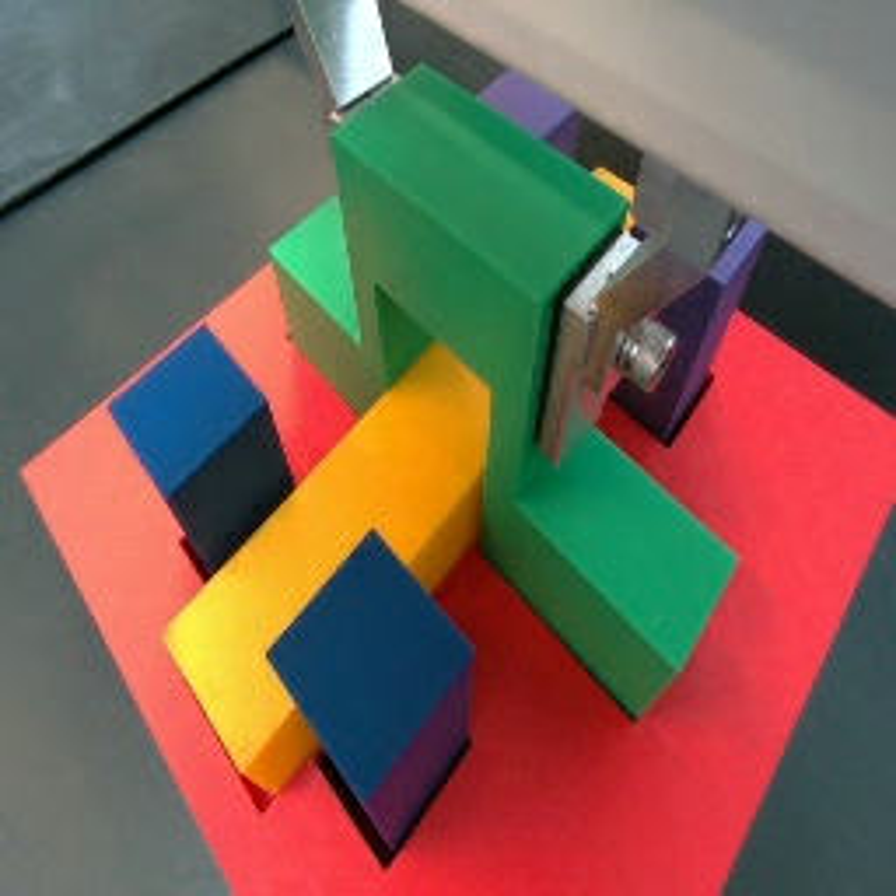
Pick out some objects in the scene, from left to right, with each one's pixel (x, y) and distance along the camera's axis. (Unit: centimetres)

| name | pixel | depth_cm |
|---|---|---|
| blue block | [204, 432] | 13.6 |
| blue block | [376, 666] | 10.9 |
| yellow block | [407, 470] | 15.9 |
| purple block | [533, 106] | 18.9 |
| red square board | [558, 789] | 14.7 |
| yellow block | [607, 176] | 21.3 |
| purple block | [705, 313] | 15.8 |

